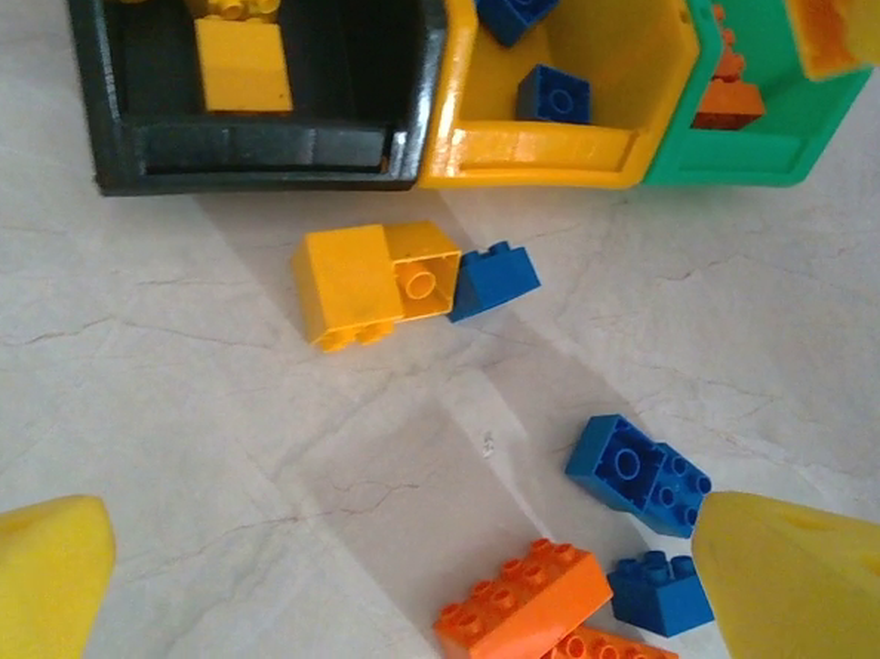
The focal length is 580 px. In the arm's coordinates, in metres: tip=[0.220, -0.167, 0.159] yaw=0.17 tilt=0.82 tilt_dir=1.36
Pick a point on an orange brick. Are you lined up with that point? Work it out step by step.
Orange brick: at (519, 613)
Spot straight below the gripper: (259, 500)
Gap right in the image ≈ 0.091 m
Gap up in the image ≈ -0.041 m
Image right, in the arm's axes = (cos(yaw), sin(yaw)) = (cos(0.17), sin(0.17)) = (0.986, 0.169)
Image up, in the arm's axes = (-sin(yaw), cos(yaw)) = (-0.169, 0.986)
Move = gap right * image right + gap up * image up = 0.091 * (0.986, 0.169) + (-0.041) * (-0.169, 0.986) = (0.097, -0.025) m
Target = tip + move = (0.220, -0.167) + (0.097, -0.025) = (0.317, -0.192) m
Length of the move = sqrt(0.097^2 + (-0.025)^2) = 0.100 m
Lined up (within 0.02 m)? 0.100 >= 0.02, so no
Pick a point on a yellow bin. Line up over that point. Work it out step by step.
Yellow bin: at (618, 33)
Spot straight below the gripper: (259, 500)
Gap right in the image ≈ 0.148 m
Gap up in the image ≈ 0.212 m
Image right, in the arm's axes = (cos(yaw), sin(yaw)) = (cos(0.17), sin(0.17)) = (0.986, 0.169)
Image up, in the arm's axes = (-sin(yaw), cos(yaw)) = (-0.169, 0.986)
Move = gap right * image right + gap up * image up = 0.148 * (0.986, 0.169) + 0.212 * (-0.169, 0.986) = (0.110, 0.234) m
Target = tip + move = (0.220, -0.167) + (0.110, 0.234) = (0.330, 0.067) m
Length of the move = sqrt(0.110^2 + 0.234^2) = 0.259 m
Lined up to begin with (within 0.02 m)? 0.259 >= 0.02, so no
